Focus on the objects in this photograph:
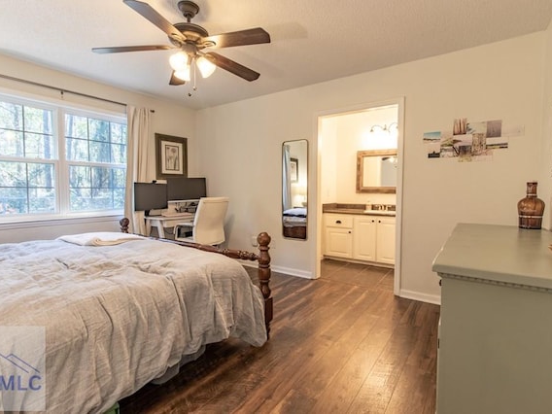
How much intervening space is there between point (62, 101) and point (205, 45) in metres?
2.30

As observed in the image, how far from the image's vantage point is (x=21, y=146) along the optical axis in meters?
3.15

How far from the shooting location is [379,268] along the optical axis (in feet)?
14.6

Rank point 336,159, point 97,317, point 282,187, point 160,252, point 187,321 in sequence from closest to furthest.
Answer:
1. point 97,317
2. point 187,321
3. point 160,252
4. point 282,187
5. point 336,159

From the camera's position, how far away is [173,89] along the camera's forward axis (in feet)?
13.0

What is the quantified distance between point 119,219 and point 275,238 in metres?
2.14

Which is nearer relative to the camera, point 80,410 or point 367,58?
point 80,410

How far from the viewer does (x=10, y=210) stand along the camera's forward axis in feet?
10.2

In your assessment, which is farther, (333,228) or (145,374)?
(333,228)

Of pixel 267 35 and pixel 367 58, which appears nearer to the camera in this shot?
pixel 267 35

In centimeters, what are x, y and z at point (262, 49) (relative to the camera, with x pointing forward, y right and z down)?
(279, -13, -148)

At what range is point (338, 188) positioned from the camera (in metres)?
5.29

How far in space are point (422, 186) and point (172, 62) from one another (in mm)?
2609

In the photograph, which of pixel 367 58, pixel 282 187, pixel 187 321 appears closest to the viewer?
pixel 187 321

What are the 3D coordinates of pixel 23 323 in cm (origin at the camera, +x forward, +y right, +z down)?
(112, -97, 45)

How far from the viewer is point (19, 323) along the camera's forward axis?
112cm

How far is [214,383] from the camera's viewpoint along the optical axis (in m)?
1.82

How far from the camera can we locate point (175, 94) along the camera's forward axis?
4201 mm

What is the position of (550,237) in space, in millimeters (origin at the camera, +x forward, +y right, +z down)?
(1682, 1502, 168)

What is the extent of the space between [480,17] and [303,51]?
1.40 meters

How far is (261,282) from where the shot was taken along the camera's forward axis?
7.56ft

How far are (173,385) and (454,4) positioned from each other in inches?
124

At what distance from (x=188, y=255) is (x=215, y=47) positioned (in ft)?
4.84
